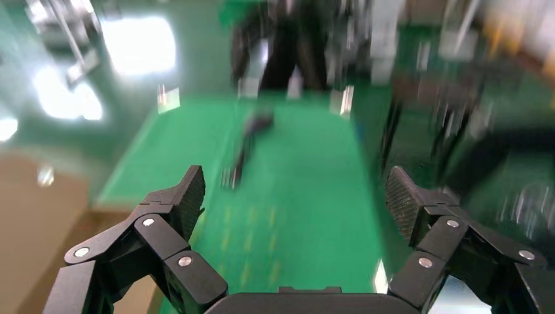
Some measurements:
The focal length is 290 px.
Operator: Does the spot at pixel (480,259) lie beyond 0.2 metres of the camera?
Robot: No.
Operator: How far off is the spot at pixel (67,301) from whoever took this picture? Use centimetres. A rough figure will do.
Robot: About 7 centimetres.
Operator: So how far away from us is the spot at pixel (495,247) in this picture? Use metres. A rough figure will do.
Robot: The camera is 0.09 metres from the spot at pixel (495,247).
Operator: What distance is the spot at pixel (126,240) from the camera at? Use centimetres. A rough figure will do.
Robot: The spot at pixel (126,240) sits about 10 centimetres away.
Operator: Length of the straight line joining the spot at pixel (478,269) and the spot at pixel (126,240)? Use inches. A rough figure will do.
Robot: It's about 5 inches.
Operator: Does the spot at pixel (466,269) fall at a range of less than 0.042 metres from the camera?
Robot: No.
